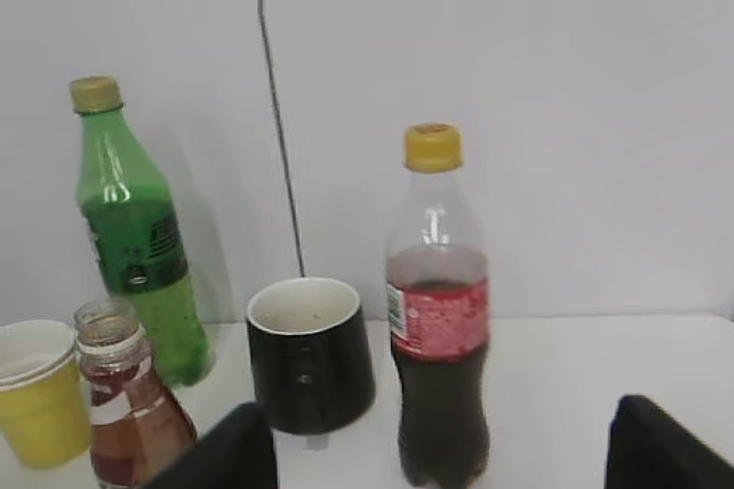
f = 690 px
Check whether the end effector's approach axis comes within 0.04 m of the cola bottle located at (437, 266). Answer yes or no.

no

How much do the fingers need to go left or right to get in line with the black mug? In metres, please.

left by 0.084 m

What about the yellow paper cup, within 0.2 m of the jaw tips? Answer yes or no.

no

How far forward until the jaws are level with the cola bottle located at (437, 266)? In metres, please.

0.235 m

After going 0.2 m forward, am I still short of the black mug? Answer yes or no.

yes

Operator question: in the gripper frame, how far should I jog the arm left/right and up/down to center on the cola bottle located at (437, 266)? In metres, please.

right by 0.001 m, then down by 0.054 m

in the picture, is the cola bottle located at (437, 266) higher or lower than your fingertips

higher

